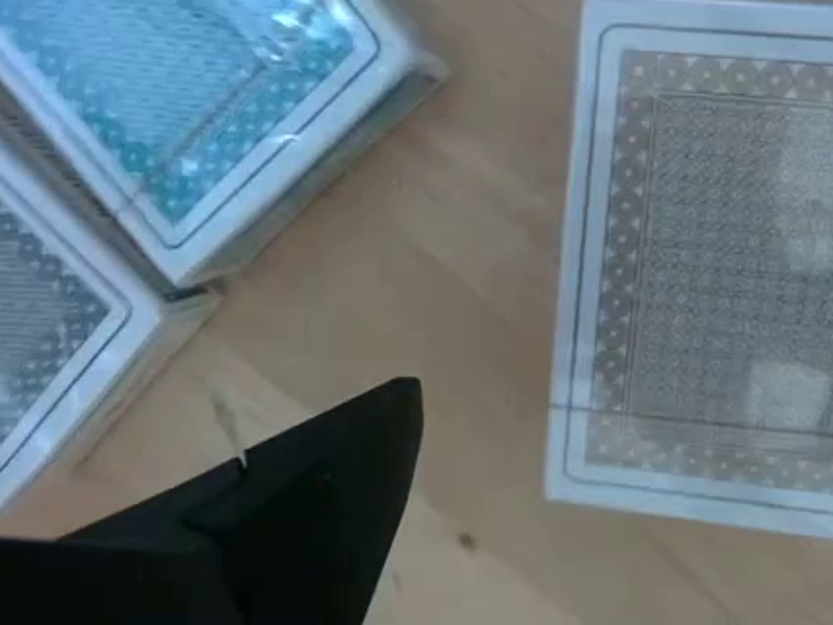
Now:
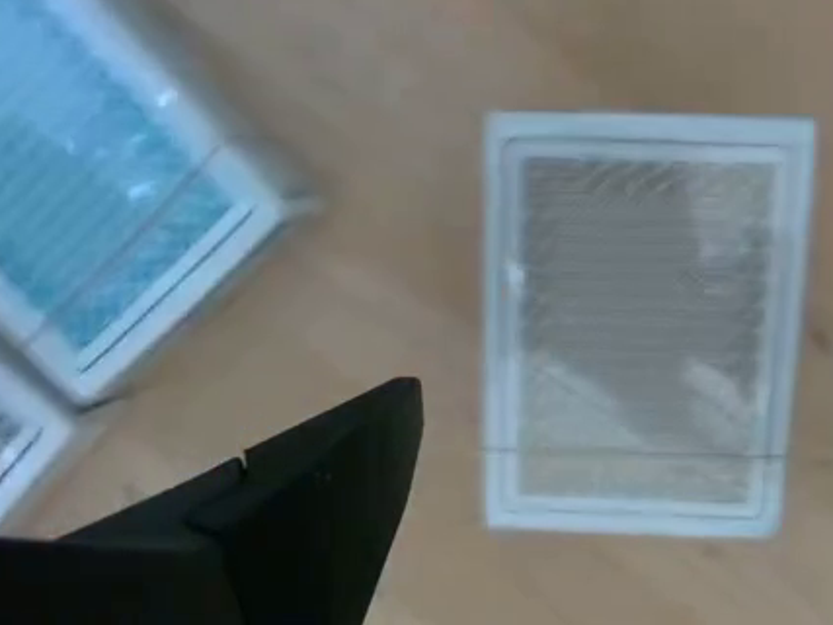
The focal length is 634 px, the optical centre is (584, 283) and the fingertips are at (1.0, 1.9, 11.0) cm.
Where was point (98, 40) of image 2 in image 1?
out of view
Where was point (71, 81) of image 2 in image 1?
out of view
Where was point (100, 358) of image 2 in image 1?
[196, 232]
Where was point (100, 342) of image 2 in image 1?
[197, 213]
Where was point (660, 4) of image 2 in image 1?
out of view
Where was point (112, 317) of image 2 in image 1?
[212, 183]
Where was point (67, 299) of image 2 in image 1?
[165, 159]
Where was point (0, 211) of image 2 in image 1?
[105, 51]
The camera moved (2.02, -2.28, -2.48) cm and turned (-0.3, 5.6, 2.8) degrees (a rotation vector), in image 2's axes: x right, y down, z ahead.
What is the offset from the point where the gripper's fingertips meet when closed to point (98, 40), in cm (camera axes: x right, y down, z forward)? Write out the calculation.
In image 1: out of view, so can't triangulate
Estimated depth ≈ 12.7 cm
Right of the camera ≈ -9.9 cm
Down from the camera ≈ -5.0 cm
Offset = (right, down, depth) - fingertips = (-9.9, -5.0, 12.7) - (1.0, 1.9, 11.0) = (-10.9, -6.9, 1.7) cm
Would closing now pinch that exact spot? no
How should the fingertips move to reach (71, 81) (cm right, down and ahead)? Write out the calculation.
In image 1: out of view, so can't triangulate
Estimated depth ≈ 12.5 cm
Right of the camera ≈ -10.3 cm
Down from the camera ≈ -4.1 cm
Offset = (right, down, depth) - fingertips = (-10.3, -4.1, 12.5) - (1.0, 1.9, 11.0) = (-11.3, -6.0, 1.5) cm
Would closing now pinch that exact spot? no
